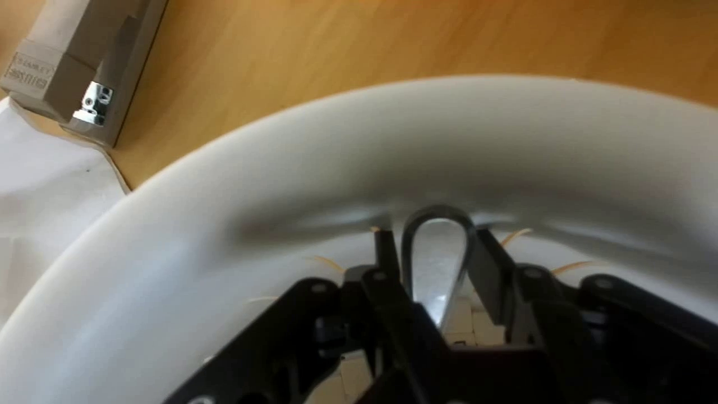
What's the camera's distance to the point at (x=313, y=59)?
roughly 25.8 centimetres
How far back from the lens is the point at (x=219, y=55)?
roughly 26.7 centimetres
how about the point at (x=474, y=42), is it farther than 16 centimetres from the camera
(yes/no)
yes
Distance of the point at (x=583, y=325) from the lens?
roughly 9.5 centimetres
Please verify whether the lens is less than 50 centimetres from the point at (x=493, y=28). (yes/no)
yes
